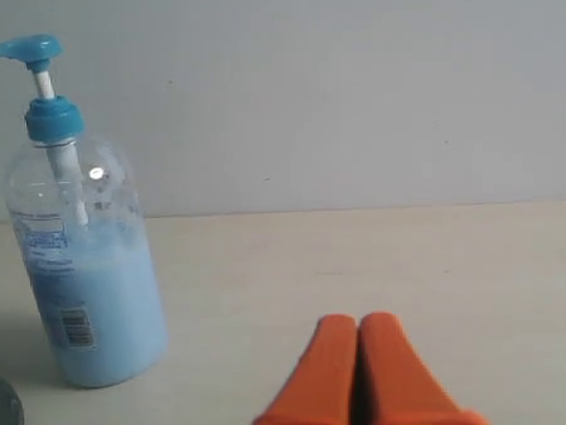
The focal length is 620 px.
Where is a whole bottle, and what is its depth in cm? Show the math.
Location: (81, 276)
Opposite edges: (22, 38), (126, 379)
Span in the image = sqrt((126 - 22)**2 + (379 - 38)**2) = 357 px
Real span ~ 26.5 cm
Distance = focal length * real span / span in the image = 620 * 26.5 / 357 = 46.0 cm
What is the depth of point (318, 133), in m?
0.707
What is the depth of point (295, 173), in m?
0.731
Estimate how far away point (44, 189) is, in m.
0.432
